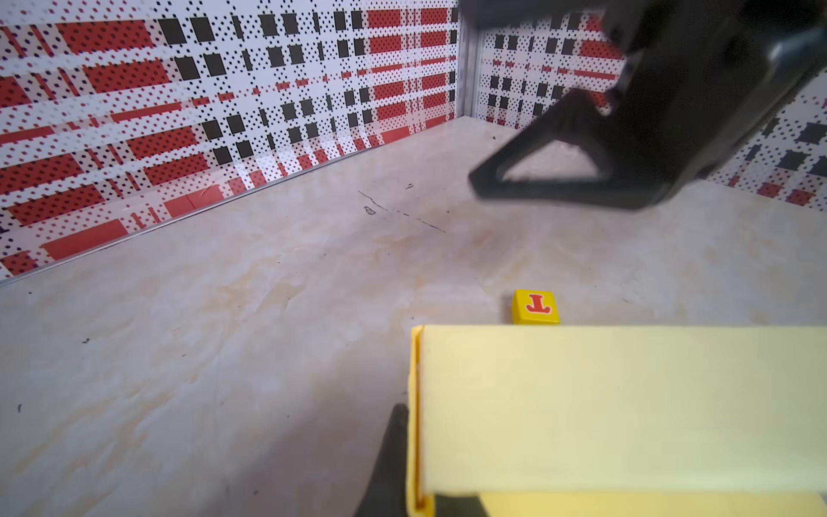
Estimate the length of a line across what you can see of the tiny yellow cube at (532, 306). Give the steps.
Actual span ≈ 3.2 cm
Opposite edges: (512, 306), (556, 306)
Span in pixels = 556 - 512 = 44 px
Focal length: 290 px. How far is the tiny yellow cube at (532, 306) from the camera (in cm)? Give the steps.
Depth = focal length · actual span / span in pixels = 290 · 3.2 / 44 = 21.1 cm
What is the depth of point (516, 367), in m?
0.078
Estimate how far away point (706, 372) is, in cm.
7.9
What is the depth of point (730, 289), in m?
0.258
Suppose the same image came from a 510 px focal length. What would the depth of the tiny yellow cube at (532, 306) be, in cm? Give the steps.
Depth = focal length · actual span / span in pixels = 510 · 3.2 / 44 = 37.1 cm
